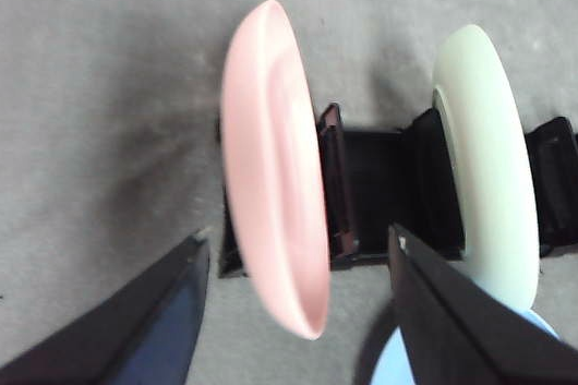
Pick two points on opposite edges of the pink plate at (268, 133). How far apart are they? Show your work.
Real size ≈ 17.3 cm
Edge pixels: (255, 9), (289, 329)
Size in the image = √((289 - 255)² + (329 - 9)²) = 322 px
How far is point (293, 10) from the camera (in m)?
0.474
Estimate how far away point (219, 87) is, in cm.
42.3
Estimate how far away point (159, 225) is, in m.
0.362
